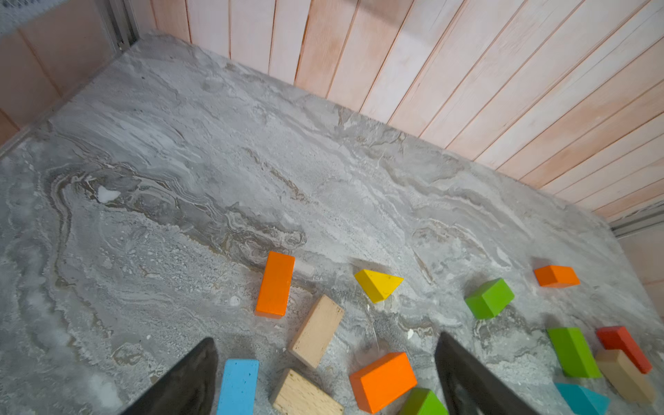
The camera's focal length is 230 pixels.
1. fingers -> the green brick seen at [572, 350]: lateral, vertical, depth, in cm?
34.6 to the right, then 22.0 down, then 14.5 forward
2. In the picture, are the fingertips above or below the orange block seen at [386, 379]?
above
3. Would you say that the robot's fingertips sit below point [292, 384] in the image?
no
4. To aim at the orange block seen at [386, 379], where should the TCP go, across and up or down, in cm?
6.0 to the right, then 15.5 down
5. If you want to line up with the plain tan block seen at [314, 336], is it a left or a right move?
left
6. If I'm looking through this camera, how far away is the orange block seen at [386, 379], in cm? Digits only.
23.0
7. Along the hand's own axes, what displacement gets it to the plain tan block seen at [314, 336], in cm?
1.1 to the left, then 11.7 down, then 9.0 forward
